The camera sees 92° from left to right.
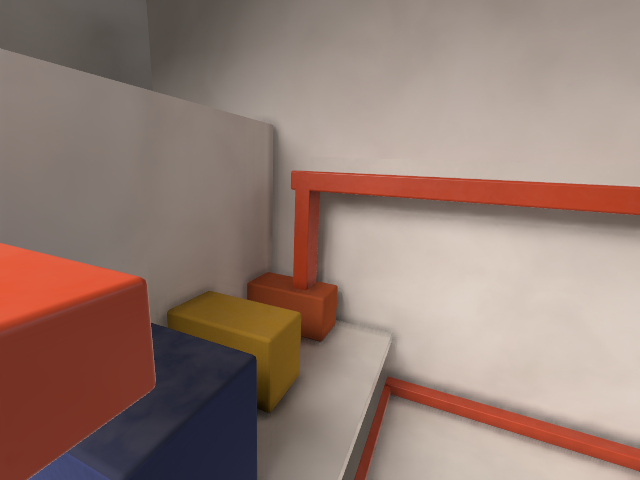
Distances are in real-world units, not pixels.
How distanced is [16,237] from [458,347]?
51.07 inches

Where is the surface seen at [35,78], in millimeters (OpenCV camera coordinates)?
(-512, -290, 551)

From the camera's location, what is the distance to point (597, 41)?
849mm

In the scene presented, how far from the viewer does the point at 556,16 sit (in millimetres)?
872

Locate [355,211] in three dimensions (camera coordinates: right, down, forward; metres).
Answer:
(0.140, -0.113, 1.212)

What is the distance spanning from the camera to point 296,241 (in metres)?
1.159

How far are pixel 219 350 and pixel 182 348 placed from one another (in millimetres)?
66

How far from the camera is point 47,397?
126 mm

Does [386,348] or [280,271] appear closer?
[386,348]

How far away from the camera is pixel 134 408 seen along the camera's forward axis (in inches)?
15.99

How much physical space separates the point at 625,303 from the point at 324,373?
95.0 centimetres

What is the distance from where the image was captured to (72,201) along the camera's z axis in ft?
2.068

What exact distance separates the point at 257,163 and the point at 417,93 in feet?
2.078

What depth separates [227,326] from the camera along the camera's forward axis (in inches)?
32.20

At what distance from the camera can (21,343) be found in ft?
0.379

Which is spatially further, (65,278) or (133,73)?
(133,73)

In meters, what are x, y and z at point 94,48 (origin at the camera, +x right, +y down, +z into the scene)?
(-1.138, -0.967, 1.547)

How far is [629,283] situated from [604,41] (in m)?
0.698

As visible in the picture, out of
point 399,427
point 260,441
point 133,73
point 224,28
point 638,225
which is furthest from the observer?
point 133,73

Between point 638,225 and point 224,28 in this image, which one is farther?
point 224,28

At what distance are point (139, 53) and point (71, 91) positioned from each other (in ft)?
4.919

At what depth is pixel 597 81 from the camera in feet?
2.837

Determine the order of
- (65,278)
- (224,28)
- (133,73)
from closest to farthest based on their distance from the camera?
(65,278), (224,28), (133,73)
